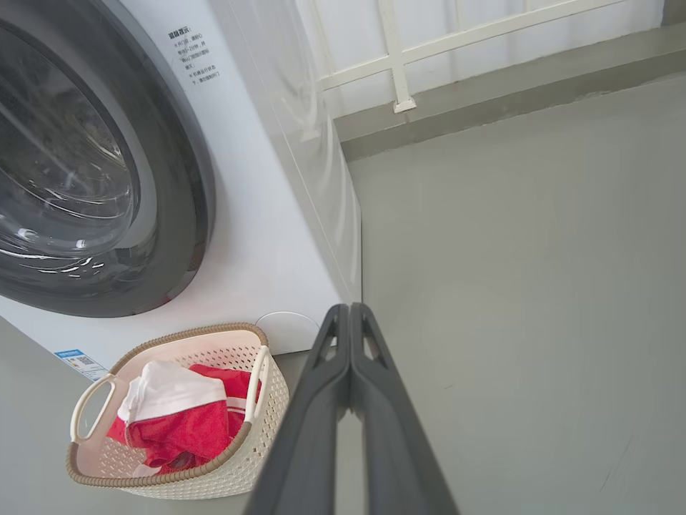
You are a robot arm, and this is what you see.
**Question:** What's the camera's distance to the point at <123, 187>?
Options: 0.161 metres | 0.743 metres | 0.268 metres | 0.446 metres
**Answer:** 0.446 metres

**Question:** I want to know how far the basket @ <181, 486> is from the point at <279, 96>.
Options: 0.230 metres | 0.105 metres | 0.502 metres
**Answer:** 0.502 metres

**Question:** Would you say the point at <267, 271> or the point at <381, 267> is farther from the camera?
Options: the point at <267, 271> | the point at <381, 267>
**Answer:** the point at <381, 267>

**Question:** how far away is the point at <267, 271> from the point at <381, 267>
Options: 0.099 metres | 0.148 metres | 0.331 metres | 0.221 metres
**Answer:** 0.331 metres

